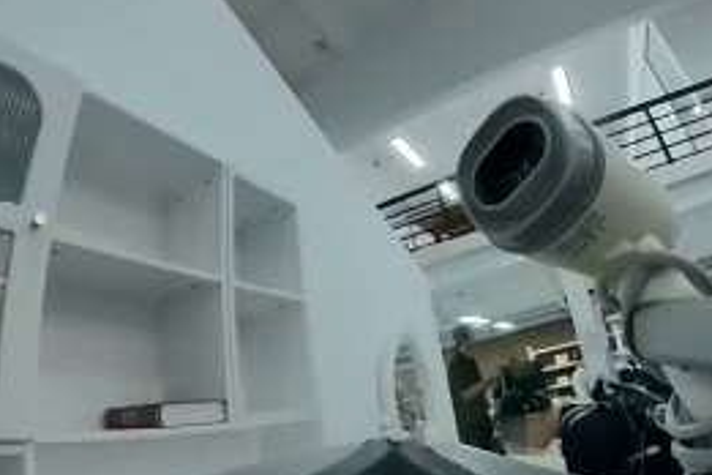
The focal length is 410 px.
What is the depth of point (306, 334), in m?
1.085
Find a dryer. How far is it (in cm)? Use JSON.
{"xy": [552, 178], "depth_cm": 16.0}
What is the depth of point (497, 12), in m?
4.492
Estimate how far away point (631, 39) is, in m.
4.726
